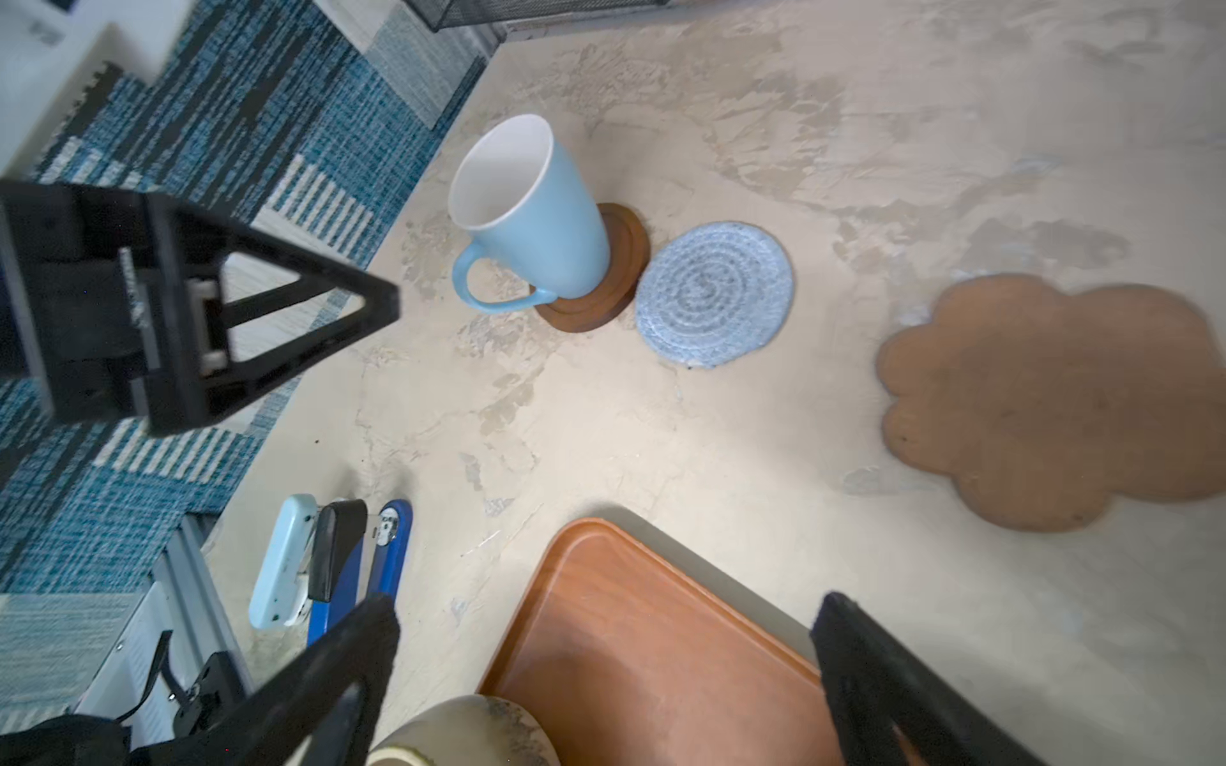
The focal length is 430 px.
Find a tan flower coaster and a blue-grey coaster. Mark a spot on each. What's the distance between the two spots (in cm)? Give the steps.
Tan flower coaster: pixel (1062, 403), depth ≈ 19.4 cm
Blue-grey coaster: pixel (712, 299), depth ≈ 29.3 cm
Gap across the image ≈ 14.6 cm
Depth gap = 29.3 - 19.4 = 9.9 cm
Total distance = √(gap across the image² + depth gap²) = √(14.6² + 9.9²) = 17.6 cm
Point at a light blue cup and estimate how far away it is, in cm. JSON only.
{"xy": [521, 203], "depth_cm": 25.1}
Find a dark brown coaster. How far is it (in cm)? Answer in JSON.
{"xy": [576, 315], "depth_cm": 33.9}
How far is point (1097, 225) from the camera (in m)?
0.215
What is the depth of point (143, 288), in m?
0.122
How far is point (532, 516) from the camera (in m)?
0.309
